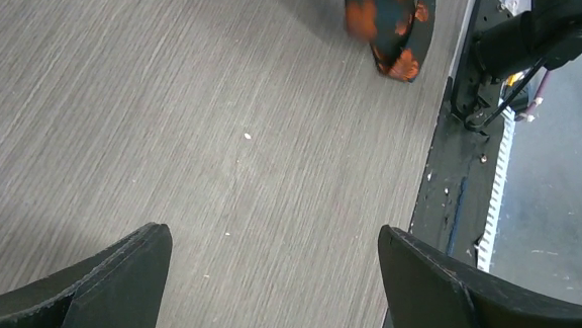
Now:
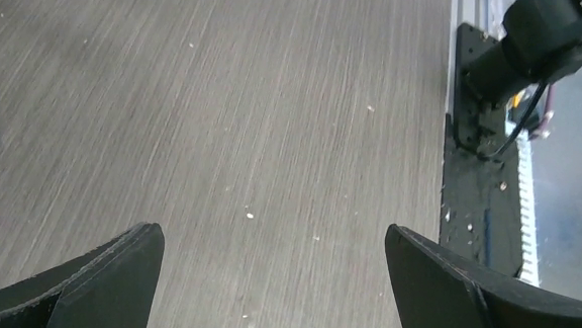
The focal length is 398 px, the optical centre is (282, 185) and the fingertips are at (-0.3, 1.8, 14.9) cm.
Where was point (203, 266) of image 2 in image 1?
[194, 177]
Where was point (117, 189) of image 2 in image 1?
[115, 79]
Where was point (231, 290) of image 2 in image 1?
[218, 206]
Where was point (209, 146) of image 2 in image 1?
[217, 55]
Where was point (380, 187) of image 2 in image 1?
[375, 135]
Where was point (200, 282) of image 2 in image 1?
[189, 192]
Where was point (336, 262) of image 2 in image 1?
[322, 198]
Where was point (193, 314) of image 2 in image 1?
[177, 222]
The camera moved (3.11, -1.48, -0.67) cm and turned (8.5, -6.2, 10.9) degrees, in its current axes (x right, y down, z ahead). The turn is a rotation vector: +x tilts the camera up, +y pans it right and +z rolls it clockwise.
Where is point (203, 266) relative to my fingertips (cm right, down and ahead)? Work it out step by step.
Match in image 1: (194, 177)
Lens distortion: small
Corrected for the turn = (194, 177) rotated by (-8.5, 6.2, -10.9) degrees = (243, 248)
Parallax in x = 243 - 203 = 40 px
Pixels from centre = 243 - 282 = -39 px
Depth = (focal length × move right - pixels from centre × move ahead) / parallax = (398 × 3.11 - (-39) × (-0.67)) / 40 = (1237.78 - 26.13) / 40 = 1211.65 / 40 = 30.3 cm
Right of the camera = (x - centre x) × depth / focal length = (203 - 282) × 30.3 / 398 = -6.0 cm
Down from the camera = (y - centre y) × depth / focal length = (266 - 185) × 30.3 / 398 = 6.2 cm
Offset = (right, down, depth) - fingertips = (-6.0, 6.2, 30.3) - (-0.3, 1.8, 14.9) = (-5.7, 4.4, 15.4) cm
If I closed now, would that point be between the fingertips? no
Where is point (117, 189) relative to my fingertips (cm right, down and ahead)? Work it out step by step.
Match in image 1: (115, 79)
Lens distortion: small
Corrected for the turn = (115, 79) rotated by (-8.5, 6.2, -10.9) degrees = (156, 170)
Parallax in x = 156 - 117 = 39 px
Pixels from centre = 156 - 282 = -126 px
Depth = (focal length × move right - pixels from centre × move ahead) / parallax = (398 × 3.11 - (-126) × (-0.67)) / 39 = (1237.78 - 84.42) / 39 = 1153.36 / 39 = 29.6 cm
Right of the camera = (x - centre x) × depth / focal length = (117 - 282) × 29.6 / 398 = -12.3 cm
Down from the camera = (y - centre y) × depth / focal length = (189 - 185) × 29.6 / 398 = 0.3 cm
Offset = (right, down, depth) - fingertips = (-12.3, 0.3, 29.6) - (-0.3, 1.8, 14.9) = (-12.0, -1.5, 14.7) cm
If I closed now, would that point be between the fingertips? no
